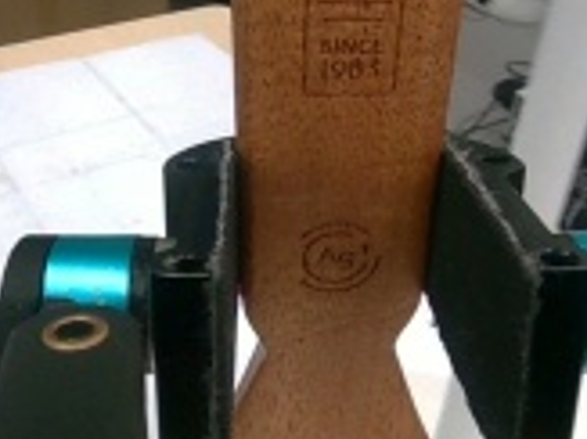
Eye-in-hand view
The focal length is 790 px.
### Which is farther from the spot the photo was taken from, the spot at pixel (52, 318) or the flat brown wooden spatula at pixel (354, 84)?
The flat brown wooden spatula at pixel (354, 84) is farther.

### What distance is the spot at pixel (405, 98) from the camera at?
It's roughly 92 millimeters from the lens.

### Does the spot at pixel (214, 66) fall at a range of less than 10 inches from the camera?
No.

